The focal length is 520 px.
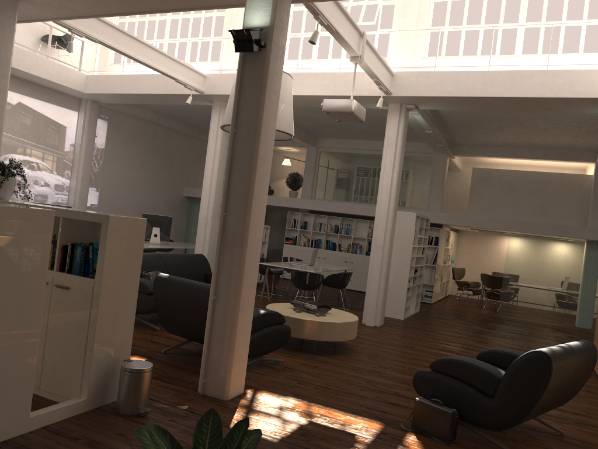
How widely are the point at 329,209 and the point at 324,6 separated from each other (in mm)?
10925

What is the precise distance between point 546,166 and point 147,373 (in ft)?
59.5

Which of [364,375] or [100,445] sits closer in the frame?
[100,445]

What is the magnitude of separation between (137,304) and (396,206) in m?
6.09

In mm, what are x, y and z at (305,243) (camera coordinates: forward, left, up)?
(18767, -243, -688)

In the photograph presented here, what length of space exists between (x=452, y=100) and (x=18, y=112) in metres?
11.1

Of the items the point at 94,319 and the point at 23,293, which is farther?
the point at 94,319

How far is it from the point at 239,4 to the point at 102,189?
11155 mm

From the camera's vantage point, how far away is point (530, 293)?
1566 cm

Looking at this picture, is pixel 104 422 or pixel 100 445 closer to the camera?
pixel 100 445

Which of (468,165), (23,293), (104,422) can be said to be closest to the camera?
(23,293)

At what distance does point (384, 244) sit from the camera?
11.6 meters

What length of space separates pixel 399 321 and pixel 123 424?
8815 mm

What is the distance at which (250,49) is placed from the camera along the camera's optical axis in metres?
5.62

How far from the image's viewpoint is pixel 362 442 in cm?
509

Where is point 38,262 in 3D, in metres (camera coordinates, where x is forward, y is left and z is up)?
(4.35, 2.19, -0.32)

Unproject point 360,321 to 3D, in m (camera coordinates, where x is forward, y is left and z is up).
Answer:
(12.02, -1.43, -2.24)

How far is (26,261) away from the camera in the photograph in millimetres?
4244

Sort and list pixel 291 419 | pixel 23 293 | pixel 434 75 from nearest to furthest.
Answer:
pixel 23 293 → pixel 291 419 → pixel 434 75

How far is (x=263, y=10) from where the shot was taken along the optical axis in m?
5.81

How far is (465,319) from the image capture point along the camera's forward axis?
47.2 feet

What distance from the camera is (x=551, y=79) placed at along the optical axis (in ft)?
31.8

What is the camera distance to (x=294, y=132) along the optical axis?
687 inches
